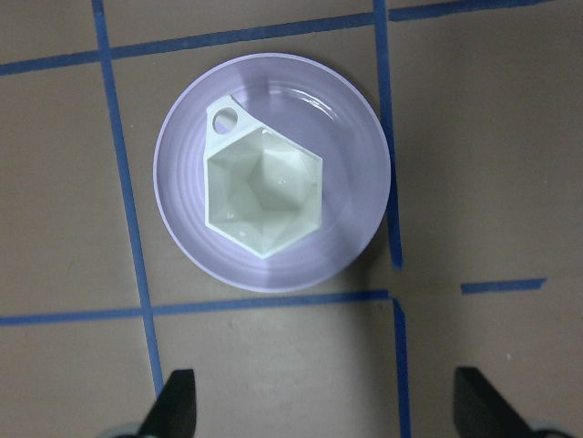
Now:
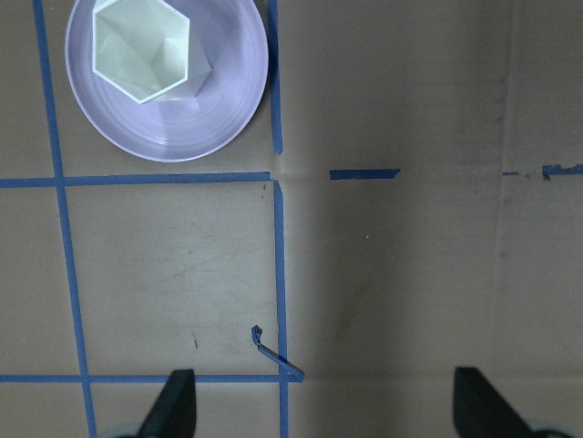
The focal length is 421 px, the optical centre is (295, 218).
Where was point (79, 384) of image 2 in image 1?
out of view
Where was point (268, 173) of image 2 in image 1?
[385, 292]
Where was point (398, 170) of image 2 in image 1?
[544, 279]
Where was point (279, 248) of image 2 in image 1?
[401, 374]
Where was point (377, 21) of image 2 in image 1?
[514, 111]
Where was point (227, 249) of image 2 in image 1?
[340, 377]
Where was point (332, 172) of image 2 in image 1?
[463, 286]
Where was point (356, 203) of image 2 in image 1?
[493, 320]
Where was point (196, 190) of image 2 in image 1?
[302, 313]
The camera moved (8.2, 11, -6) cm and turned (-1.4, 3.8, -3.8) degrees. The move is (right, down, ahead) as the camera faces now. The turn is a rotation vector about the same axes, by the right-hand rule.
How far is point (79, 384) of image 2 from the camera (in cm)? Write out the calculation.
Match in image 1: out of view, so can't triangulate
Estimated depth ≈ 51.2 cm
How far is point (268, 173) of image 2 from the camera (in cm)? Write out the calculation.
Match in image 1: (385, 292)
Lens distortion: small
With the camera's turn undone = (385, 292) rotated by (1.4, -3.8, 3.8) degrees = (351, 285)
Shift in y = 285 − 173 = 112 px
Pixels from centre = 285 − 218 = 67 px
Depth = (focal length × move down − pixels from centre × move ahead) ÷ shift = (421 × 11 − 67 × (-6)) ÷ 112 = (4631 − (-402)) ÷ 112 = 5033 ÷ 112 = 44.9 cm
